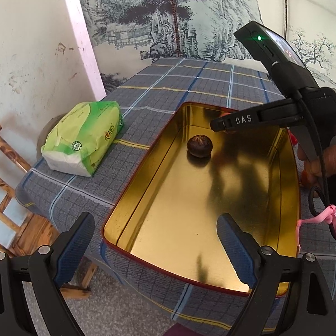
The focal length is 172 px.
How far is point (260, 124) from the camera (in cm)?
12.4
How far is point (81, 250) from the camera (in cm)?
8.5
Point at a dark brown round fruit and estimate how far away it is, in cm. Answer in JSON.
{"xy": [200, 144], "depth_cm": 23.1}
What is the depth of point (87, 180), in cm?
24.2
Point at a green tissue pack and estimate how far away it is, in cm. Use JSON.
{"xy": [83, 137], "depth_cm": 23.3}
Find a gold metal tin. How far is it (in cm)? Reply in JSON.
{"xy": [143, 173], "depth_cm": 19.4}
